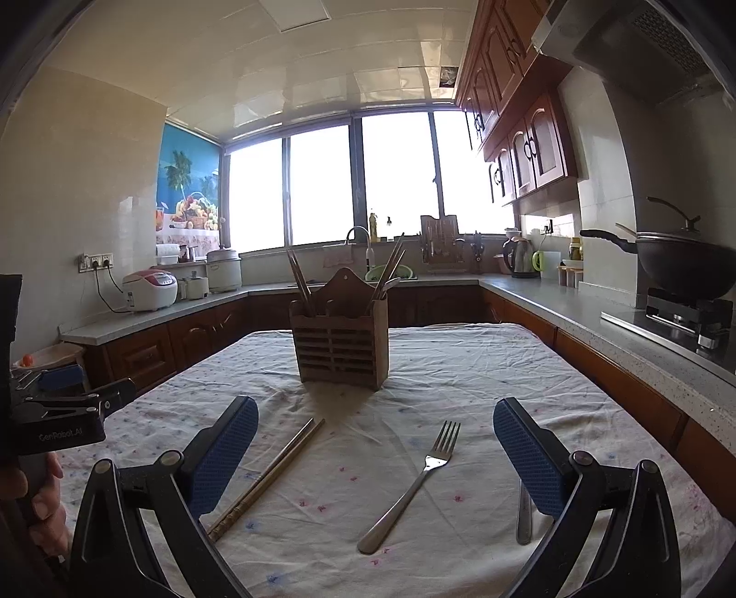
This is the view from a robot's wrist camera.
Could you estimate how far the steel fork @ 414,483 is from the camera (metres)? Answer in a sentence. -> From the lens, the steel fork @ 414,483 is about 0.22 m away.
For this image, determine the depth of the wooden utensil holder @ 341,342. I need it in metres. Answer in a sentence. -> The distance from the camera to the wooden utensil holder @ 341,342 is 0.43 m.
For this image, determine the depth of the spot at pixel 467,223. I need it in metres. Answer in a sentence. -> The depth of the spot at pixel 467,223 is 2.13 m.
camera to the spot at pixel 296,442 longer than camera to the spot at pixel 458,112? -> no
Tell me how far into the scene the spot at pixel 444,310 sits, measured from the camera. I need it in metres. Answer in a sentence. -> Looking through the camera, the spot at pixel 444,310 is about 1.56 m away.
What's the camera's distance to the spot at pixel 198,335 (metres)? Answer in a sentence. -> In camera coordinates, the spot at pixel 198,335 has a depth of 1.25 m.
